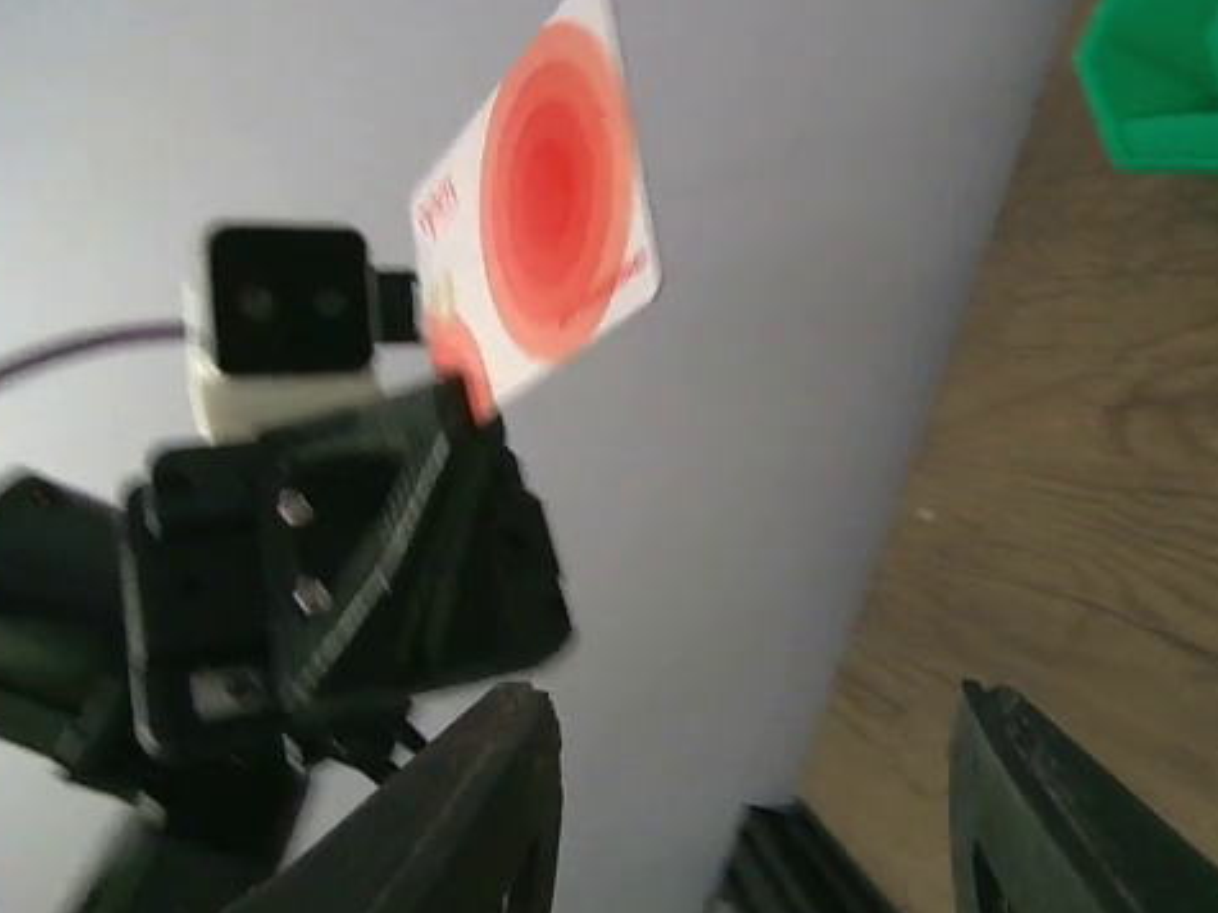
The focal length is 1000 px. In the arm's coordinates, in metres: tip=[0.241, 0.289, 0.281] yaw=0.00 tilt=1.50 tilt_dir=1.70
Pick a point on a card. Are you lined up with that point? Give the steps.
Card: pixel (534, 250)
Where the gripper would land, going straight down: right of the picture
Gap right in the picture ≈ -0.010 m
Gap up in the picture ≈ 0.093 m
Picture right, in the arm's axes = (cos(yaw), sin(yaw)) = (cos(0.00), sin(0.00)) = (1.000, 0.000)
Picture up, in the arm's axes = (-sin(yaw), cos(yaw)) = (0.000, 1.000)
Move = gap right * picture right + gap up * picture up = -0.010 * (1.000, 0.000) + 0.093 * (0.000, 1.000) = (-0.010, 0.093) m
New position = tip + move = (0.241, 0.289) + (-0.010, 0.093) = (0.231, 0.382) m
Length of the move = sqrt((-0.010)^2 + 0.093^2) = 0.094 m
Lined up (within 0.02 m)? 0.094 >= 0.02, so no
